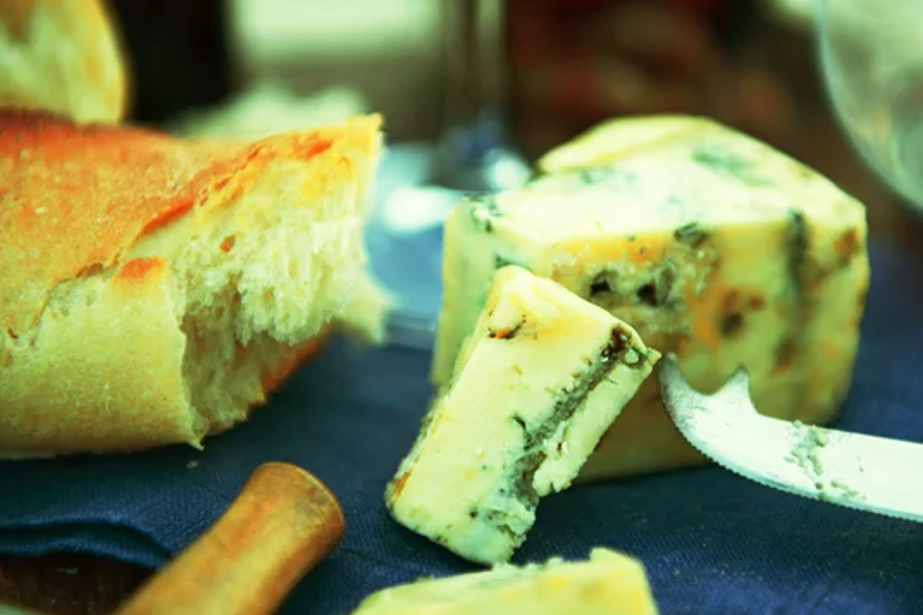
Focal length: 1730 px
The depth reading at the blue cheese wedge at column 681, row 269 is 377 mm.
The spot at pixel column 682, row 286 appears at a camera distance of 377 mm.
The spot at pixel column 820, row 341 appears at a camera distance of 397 mm.
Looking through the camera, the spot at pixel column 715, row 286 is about 380 mm away.
